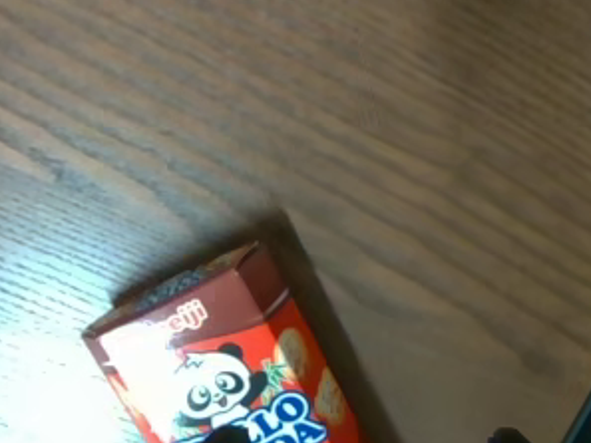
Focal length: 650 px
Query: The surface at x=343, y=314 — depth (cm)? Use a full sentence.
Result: In camera coordinates, the surface at x=343, y=314 has a depth of 28.6 cm.
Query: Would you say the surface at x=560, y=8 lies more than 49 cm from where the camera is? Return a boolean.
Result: False
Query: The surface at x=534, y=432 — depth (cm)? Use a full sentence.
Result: The camera sees the surface at x=534, y=432 at a depth of 30.1 cm.
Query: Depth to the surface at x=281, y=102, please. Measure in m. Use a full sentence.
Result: The estimated depth of the surface at x=281, y=102 from the camera is 0.269 m.
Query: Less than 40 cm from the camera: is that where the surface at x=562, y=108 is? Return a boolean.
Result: True
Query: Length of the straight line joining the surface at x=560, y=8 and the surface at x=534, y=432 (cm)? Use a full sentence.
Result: The real-world distance between the surface at x=560, y=8 and the surface at x=534, y=432 is approximately 19.7 cm.
